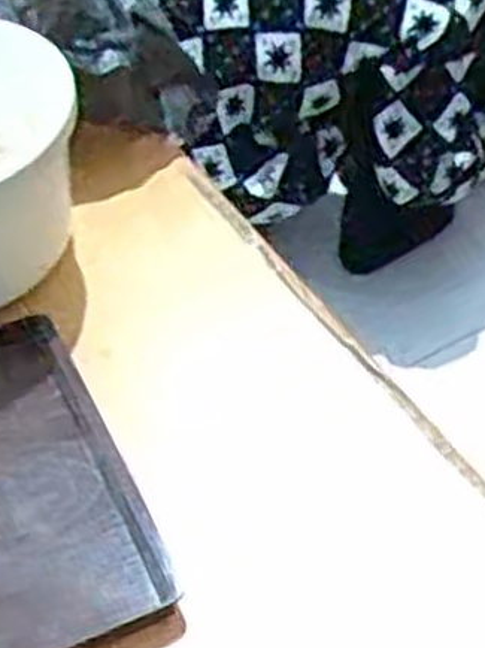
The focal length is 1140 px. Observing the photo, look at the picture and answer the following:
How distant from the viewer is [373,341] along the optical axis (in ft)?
5.544

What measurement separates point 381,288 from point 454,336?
0.135 metres

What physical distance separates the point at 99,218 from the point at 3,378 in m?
0.132

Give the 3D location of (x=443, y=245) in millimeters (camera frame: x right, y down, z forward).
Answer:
(315, -120, 1808)

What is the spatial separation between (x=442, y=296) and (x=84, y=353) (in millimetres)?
1084

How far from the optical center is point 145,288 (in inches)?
30.67

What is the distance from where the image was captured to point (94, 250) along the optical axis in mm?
764

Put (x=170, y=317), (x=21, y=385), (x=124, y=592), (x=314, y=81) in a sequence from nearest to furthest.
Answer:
1. (x=124, y=592)
2. (x=21, y=385)
3. (x=170, y=317)
4. (x=314, y=81)

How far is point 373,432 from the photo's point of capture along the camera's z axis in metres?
0.871

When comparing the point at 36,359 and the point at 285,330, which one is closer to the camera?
the point at 36,359

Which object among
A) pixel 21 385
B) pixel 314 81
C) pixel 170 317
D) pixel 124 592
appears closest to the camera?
pixel 124 592

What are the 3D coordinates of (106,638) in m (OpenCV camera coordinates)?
(-0.070, 0.162, 0.575)

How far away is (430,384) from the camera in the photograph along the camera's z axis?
1695 mm

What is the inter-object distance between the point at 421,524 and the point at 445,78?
2.563 ft

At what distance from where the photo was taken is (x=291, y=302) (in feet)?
2.665

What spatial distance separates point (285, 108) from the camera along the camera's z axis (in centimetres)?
148.5

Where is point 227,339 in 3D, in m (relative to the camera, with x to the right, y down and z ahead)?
(-0.011, 0.012, 0.804)

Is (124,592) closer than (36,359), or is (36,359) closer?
(124,592)

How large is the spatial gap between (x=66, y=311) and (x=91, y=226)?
60 mm

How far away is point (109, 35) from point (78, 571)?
0.411 meters

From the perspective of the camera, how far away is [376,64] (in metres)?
1.484

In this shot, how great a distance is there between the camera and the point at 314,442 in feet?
2.809

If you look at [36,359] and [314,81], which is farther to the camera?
[314,81]
